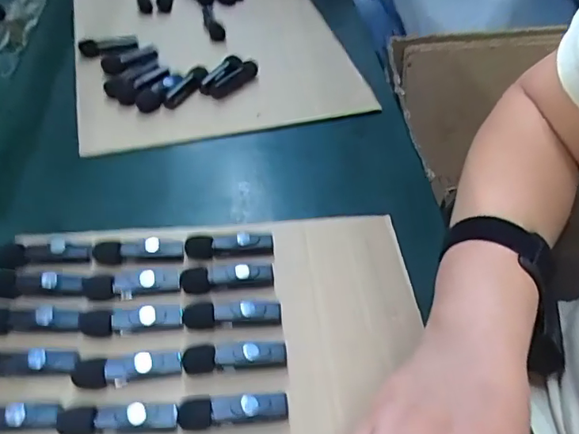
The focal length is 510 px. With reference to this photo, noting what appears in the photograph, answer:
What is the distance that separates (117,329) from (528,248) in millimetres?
270

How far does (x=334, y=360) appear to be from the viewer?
337 millimetres

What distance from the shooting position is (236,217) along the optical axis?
0.436m

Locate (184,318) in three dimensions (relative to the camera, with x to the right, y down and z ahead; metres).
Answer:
(-0.071, 0.069, 0.347)

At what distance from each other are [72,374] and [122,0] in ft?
1.649

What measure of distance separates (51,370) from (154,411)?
0.244ft

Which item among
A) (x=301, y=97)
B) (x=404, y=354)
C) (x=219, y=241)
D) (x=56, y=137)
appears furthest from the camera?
(x=301, y=97)

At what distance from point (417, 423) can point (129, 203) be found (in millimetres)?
302

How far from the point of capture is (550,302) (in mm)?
318

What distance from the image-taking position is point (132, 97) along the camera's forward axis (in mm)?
526

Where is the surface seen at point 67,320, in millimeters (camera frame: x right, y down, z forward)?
(-147, 69, 343)

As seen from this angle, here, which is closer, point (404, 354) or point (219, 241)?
point (404, 354)

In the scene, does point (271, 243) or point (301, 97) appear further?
point (301, 97)

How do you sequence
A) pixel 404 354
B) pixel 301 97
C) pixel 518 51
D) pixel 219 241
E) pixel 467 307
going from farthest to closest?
pixel 518 51, pixel 301 97, pixel 219 241, pixel 404 354, pixel 467 307

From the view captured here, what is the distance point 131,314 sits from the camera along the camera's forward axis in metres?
0.346

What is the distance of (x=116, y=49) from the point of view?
579 millimetres

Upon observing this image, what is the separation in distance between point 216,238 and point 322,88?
40.3cm

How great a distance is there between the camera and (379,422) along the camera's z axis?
0.253 metres

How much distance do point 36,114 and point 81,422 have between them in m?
0.360

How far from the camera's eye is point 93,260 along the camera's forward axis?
380 mm

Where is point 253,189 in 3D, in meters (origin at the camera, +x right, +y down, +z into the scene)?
(-0.032, -0.024, 0.452)

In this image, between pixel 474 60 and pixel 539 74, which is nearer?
pixel 539 74

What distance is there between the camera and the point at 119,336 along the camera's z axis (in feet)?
1.117
